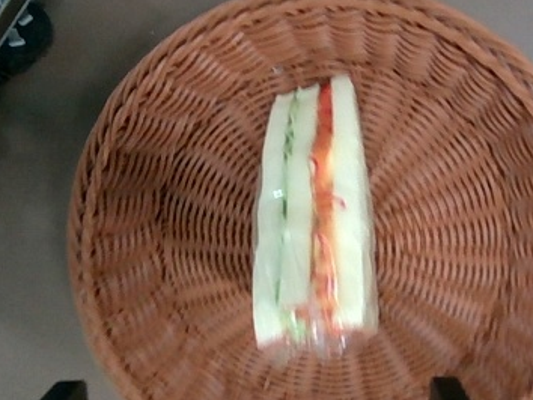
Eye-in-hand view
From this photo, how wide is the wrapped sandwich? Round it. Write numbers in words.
Two inches
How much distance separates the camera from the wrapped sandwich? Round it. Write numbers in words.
Ten inches
